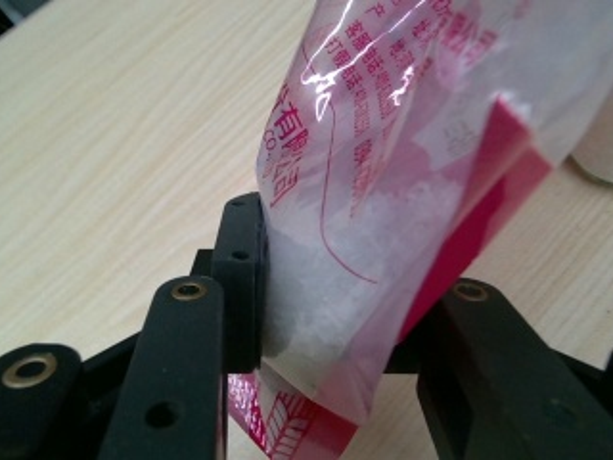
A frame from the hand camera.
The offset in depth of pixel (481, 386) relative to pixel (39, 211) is -6.2 in.
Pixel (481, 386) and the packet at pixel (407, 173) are 1.3 in apart.
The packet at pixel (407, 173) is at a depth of 2.6 in.
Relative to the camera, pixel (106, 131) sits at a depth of 9.4 in.
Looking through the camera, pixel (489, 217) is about 2.5 in away.
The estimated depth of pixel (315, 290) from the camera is 3.0 in.
